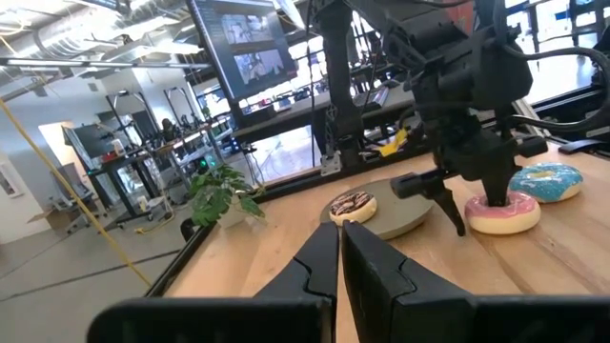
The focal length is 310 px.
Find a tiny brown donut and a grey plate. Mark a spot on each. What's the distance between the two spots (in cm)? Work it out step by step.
Tiny brown donut: pixel (355, 205), depth ≈ 52.3 cm
Grey plate: pixel (401, 213), depth ≈ 48.6 cm
Difference across the image ≈ 6.9 cm
Depth difference = 52.3 − 48.6 = 3.7 cm
Distance = √(difference across the image² + depth difference²) = √(6.9² + 3.7²) = 7.8 cm
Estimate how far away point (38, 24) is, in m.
3.51
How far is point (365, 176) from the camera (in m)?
0.71
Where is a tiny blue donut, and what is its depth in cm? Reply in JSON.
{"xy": [549, 181], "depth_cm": 40.0}
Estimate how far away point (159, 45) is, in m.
4.39
